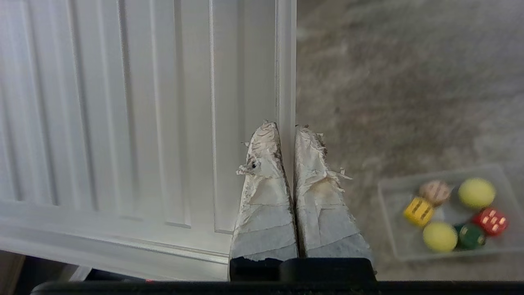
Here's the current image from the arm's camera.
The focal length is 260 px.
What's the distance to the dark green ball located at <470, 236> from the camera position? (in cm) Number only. 58.4
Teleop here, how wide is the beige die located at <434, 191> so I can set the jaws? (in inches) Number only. 2.5
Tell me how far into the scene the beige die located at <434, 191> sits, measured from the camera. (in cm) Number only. 62.6
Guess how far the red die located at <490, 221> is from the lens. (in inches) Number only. 23.1
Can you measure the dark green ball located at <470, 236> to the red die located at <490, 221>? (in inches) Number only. 2.2
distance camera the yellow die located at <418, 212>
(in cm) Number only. 61.8
